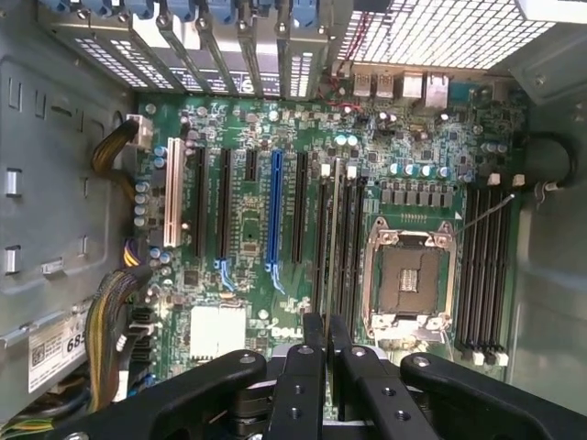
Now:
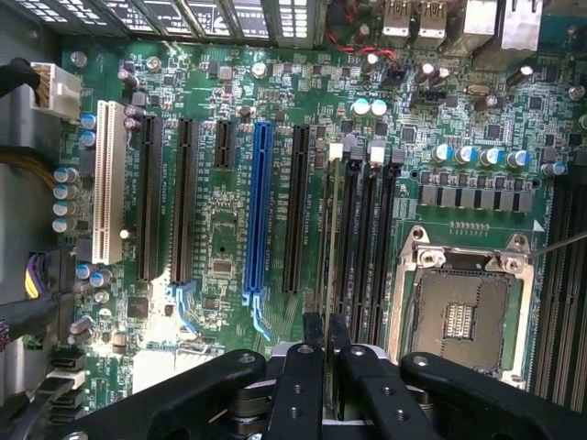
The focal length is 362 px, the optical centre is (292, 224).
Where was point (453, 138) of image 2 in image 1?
[401, 159]
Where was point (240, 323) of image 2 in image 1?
[263, 286]
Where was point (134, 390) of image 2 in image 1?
[190, 335]
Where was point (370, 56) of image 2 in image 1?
[346, 108]
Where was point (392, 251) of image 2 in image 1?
[363, 234]
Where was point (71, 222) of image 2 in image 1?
[145, 219]
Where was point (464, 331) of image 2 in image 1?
[412, 287]
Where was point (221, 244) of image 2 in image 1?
[249, 232]
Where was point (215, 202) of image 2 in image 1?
[244, 203]
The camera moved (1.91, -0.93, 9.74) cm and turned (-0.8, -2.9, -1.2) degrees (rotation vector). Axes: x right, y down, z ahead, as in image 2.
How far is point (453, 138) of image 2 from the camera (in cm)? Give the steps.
Match in image 1: (401, 159)
Lens distortion: small
With the camera's turn undone = (401, 159) rotated by (0.8, 2.9, 1.2) degrees = (423, 155)
Shift in x = 423 - 453 = -30 px
Pixels from centre = 423 - 292 = 131 px
Depth = (focal length * move right - pixels from centre * move ahead) / shift = (362 * 1.91 - 131 * 9.74) / (-30) = (691.42 - 1275.94) / (-30) = -584.52 / (-30) = 19.5 cm
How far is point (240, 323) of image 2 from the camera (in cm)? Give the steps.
Match in image 1: (263, 286)
Lens distortion: small
With the camera's turn undone = (263, 286) rotated by (0.8, 2.9, 1.2) degrees = (280, 280)
Shift in y = 280 - 323 = -43 px
Pixels from centre = 280 - 224 = 56 px
Depth = (focal length * move down - pixels from centre * move ahead) / shift = (362 * (-0.93) - 56 * 9.74) / (-43) = (-336.66 - 545.44) / (-43) = -882.1 / (-43) = 20.5 cm
